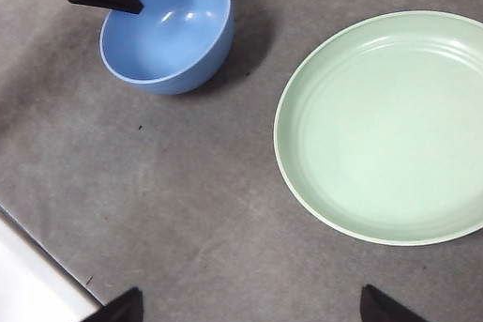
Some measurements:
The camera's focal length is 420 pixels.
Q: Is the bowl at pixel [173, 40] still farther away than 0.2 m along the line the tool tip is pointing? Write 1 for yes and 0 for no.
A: 1
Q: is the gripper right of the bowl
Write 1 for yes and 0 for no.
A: 1
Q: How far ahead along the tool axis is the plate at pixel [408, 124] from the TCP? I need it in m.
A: 0.244 m
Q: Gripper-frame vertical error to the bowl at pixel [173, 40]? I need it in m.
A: 0.065 m up
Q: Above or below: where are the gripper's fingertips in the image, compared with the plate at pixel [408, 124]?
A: Below
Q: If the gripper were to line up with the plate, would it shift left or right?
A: Right
